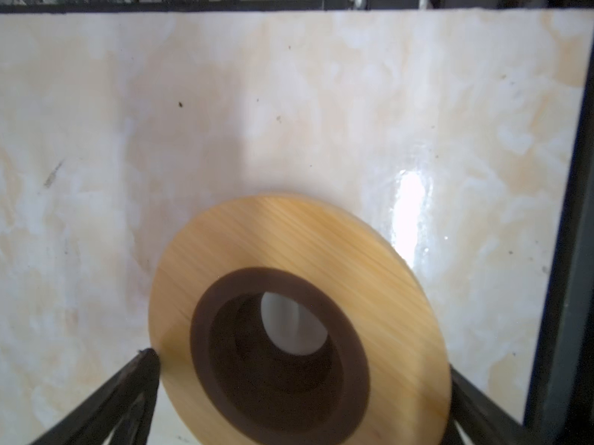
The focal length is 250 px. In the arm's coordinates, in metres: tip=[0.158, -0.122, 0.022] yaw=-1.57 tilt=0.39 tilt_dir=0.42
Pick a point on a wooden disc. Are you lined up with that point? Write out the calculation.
Wooden disc: pixel (282, 243)
Going straight down, the gripper lands at: (285, 337)
Offset right in the picture: about 0.003 m
Offset up in the picture: about 0.045 m
Picture right, in the arm's axes = (cos(yaw), sin(yaw)) = (cos(-1.57), sin(-1.57)) = (0.001, -1.000)
Picture up, in the arm's axes = (-sin(yaw), cos(yaw)) = (1.000, 0.001)
Move = offset right * picture right + offset up * picture up = 0.003 * (0.001, -1.000) + 0.045 * (1.000, 0.001) = (0.045, -0.003) m
New position = tip + move = (0.158, -0.122) + (0.045, -0.003) = (0.203, -0.125) m
Distance to move = sqrt(0.045^2 + (-0.003)^2) = 0.045 m
Lined up (within 0.02 m)? 0.045 >= 0.02, so no
